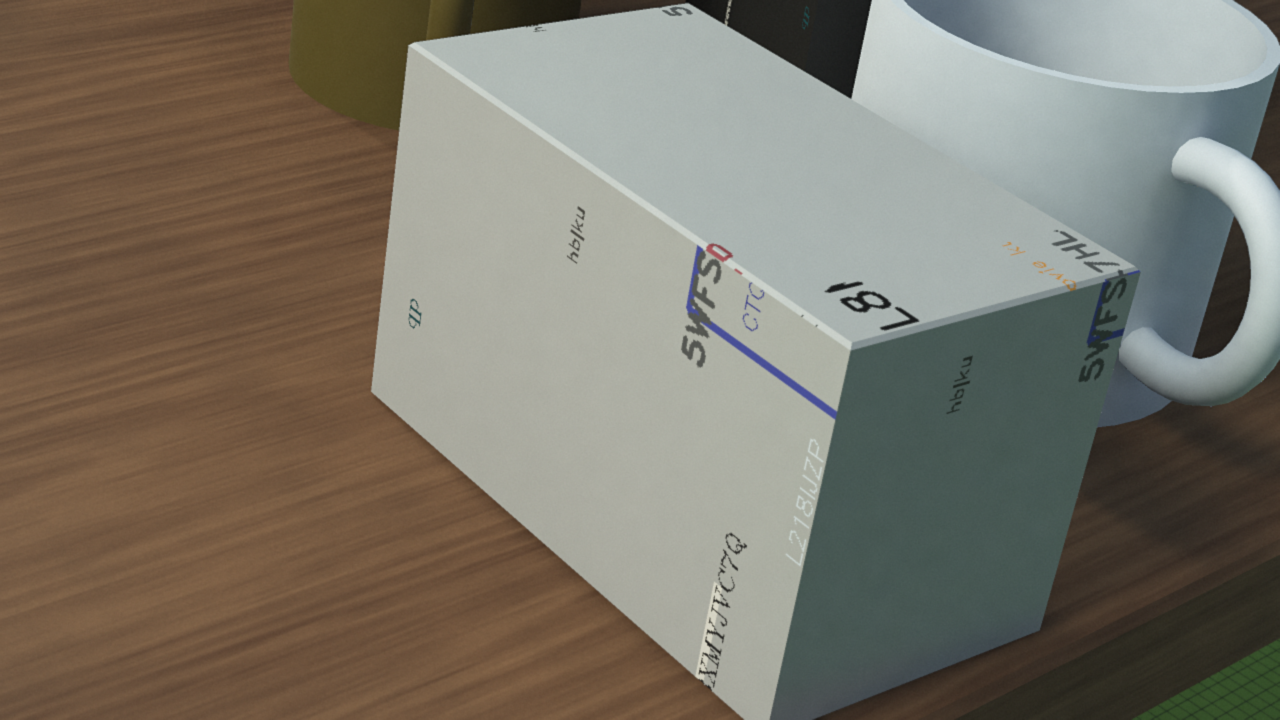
The real-world distance between the surface at (x=462, y=129) and the box near (x=742, y=350) is approximately 0.081 m.
Of the pair the surface at (x=433, y=195) and the box near (x=742, y=350), the one farther out is the surface at (x=433, y=195).
The depth of the surface at (x=826, y=468) is 0.374 m.
Looking at the surface at (x=893, y=322) and the surface at (x=462, y=129), what sits nearer the lens is the surface at (x=893, y=322).
In the depth comparison of the surface at (x=437, y=0) and the surface at (x=456, y=571), the closer one is the surface at (x=456, y=571).
The distance from the camera to the surface at (x=458, y=163) is 0.438 m.
